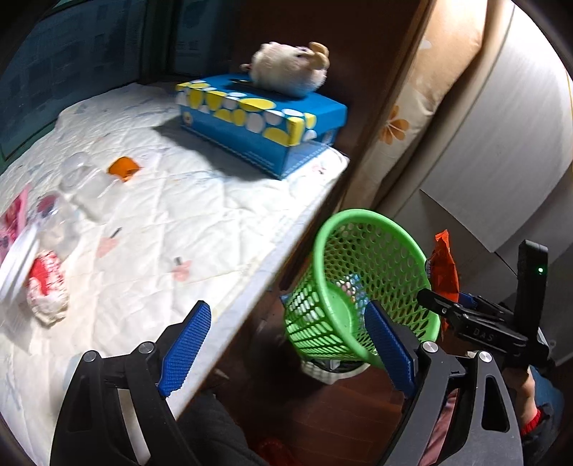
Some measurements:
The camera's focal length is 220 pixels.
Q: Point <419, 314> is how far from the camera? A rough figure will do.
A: 35 centimeters
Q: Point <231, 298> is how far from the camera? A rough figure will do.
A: 18 centimeters
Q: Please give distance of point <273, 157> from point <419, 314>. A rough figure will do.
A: 38 centimeters
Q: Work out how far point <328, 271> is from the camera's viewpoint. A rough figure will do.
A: 51 centimeters
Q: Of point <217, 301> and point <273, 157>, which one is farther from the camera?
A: point <273, 157>
